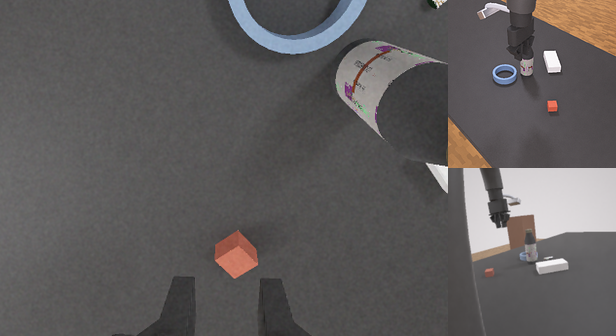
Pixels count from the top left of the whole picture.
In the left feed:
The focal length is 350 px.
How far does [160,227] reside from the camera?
34.2 cm

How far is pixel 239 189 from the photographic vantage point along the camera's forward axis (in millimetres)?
323

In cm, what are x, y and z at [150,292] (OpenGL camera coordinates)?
(-8.1, -13.7, -38.3)

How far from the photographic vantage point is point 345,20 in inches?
9.23

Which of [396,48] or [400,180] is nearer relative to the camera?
[396,48]

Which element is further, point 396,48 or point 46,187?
point 46,187

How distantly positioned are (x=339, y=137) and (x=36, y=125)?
255 mm

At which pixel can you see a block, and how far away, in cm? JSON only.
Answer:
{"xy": [236, 254], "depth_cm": 32.8}

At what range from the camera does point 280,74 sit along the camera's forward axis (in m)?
0.28

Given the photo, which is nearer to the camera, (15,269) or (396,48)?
(396,48)

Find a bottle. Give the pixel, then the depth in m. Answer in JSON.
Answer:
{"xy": [437, 114], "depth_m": 0.154}

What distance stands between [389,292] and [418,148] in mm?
279

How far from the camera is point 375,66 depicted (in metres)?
0.21

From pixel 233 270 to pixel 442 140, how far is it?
233mm

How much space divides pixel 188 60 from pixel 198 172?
98 millimetres

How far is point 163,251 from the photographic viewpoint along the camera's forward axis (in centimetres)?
35.6

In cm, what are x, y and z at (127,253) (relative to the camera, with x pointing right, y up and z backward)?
(-9.8, -8.8, -35.7)

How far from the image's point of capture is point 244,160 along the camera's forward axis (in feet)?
1.01

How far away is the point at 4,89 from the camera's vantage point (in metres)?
0.28
